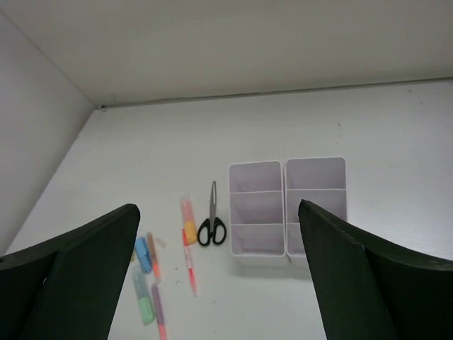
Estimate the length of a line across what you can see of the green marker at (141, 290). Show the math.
True size ~ 12.0 cm
Edges: (135, 266), (149, 323)
Size in pixels = sqrt((149 - 135)**2 + (323 - 266)**2) = 59 px
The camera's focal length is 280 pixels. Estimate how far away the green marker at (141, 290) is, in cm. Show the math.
Distance = focal length * true size / size in pixels = 280 * 12.0 / 59 = 56.9 cm
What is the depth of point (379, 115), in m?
0.62
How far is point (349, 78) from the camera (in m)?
0.69
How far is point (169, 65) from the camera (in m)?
0.79
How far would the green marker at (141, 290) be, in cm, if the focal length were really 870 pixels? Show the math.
Distance = focal length * true size / size in pixels = 870 * 12.0 / 59 = 176.9 cm
